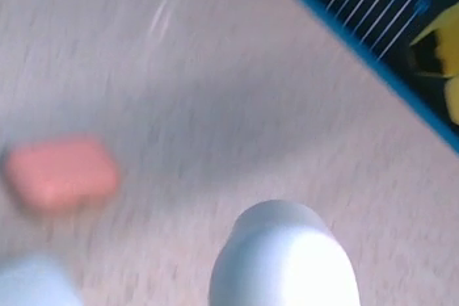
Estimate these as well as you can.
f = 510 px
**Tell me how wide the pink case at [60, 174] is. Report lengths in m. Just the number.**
0.058

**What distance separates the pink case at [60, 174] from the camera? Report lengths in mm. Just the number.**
278

